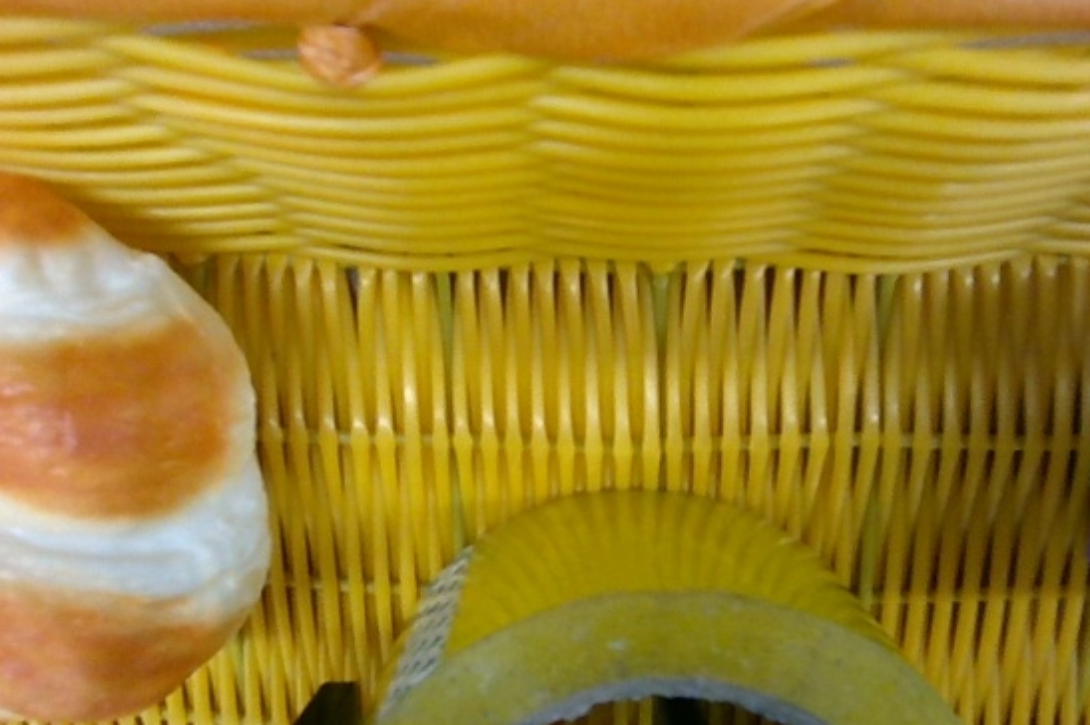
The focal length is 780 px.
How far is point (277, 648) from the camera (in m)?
0.17
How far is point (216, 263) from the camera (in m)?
0.14
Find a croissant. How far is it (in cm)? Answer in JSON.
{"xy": [90, 510], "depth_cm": 10.7}
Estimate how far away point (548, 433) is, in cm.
15.5
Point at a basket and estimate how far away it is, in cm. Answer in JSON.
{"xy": [808, 279], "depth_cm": 14.6}
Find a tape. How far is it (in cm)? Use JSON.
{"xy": [602, 598], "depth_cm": 11.1}
